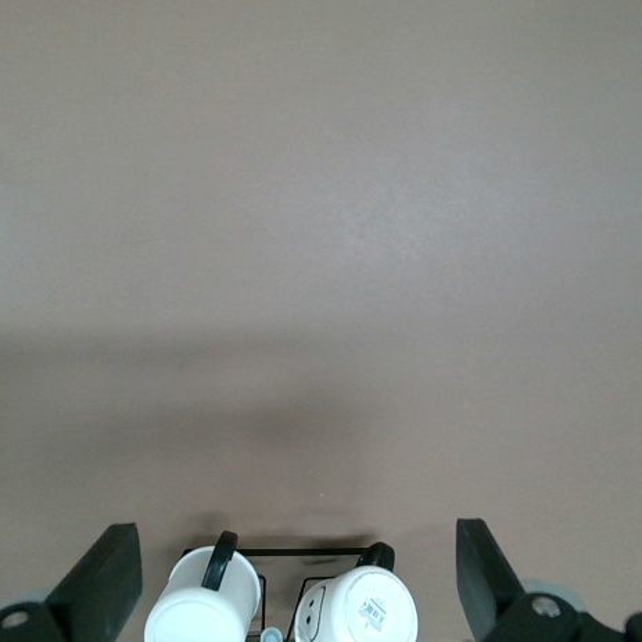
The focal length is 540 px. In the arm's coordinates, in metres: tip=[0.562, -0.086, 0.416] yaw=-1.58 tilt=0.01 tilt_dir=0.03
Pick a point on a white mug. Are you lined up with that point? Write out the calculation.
White mug: at (207, 606)
Spot straight below the gripper: (321, 350)
Offset right in the picture ~ -0.097 m
Offset up in the picture ~ -0.197 m
Picture right, in the arm's axes = (cos(yaw), sin(yaw)) = (cos(-1.58), sin(-1.58)) = (-0.009, -1.000)
Picture up, in the arm's axes = (-sin(yaw), cos(yaw)) = (1.000, -0.009)
Move = offset right * picture right + offset up * picture up = -0.097 * (-0.009, -1.000) + (-0.197) * (1.000, -0.009) = (-0.196, 0.099) m
New position = tip + move = (0.562, -0.086) + (-0.196, 0.099) = (0.366, 0.013) m
Distance to move = sqrt((-0.196)**2 + 0.099**2) = 0.220 m
Lined up (within 0.02 m)? 0.220 >= 0.02, so no
